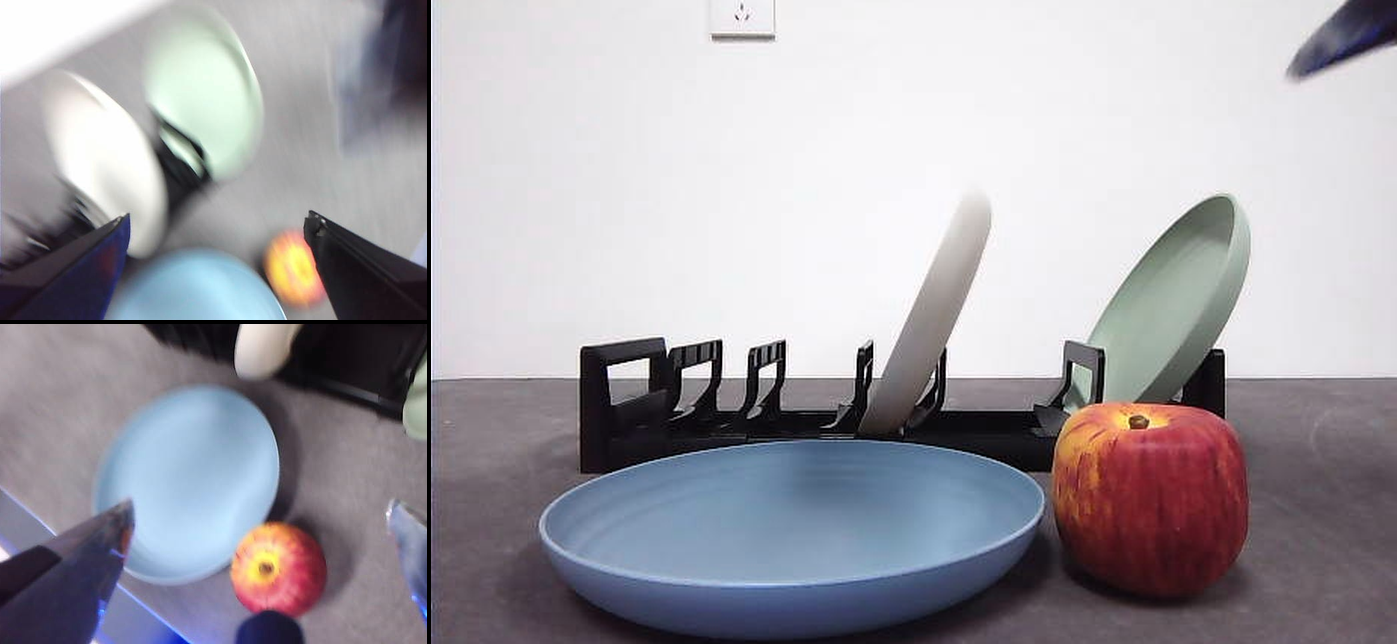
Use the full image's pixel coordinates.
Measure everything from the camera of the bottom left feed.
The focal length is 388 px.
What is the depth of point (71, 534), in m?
0.086
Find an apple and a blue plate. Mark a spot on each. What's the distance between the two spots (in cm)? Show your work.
Apple: pixel (278, 569), depth ≈ 29.1 cm
Blue plate: pixel (189, 480), depth ≈ 40.4 cm
Offset in the image plane ≈ 10.4 cm
Depth offset = 40.4 − 29.1 = 11.3 cm
Straight-line distance = √(offset in the image plane² + depth offset²) = √(10.4² + 11.3²) = 15.4 cm
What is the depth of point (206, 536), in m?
0.369
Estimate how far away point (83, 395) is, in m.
0.508
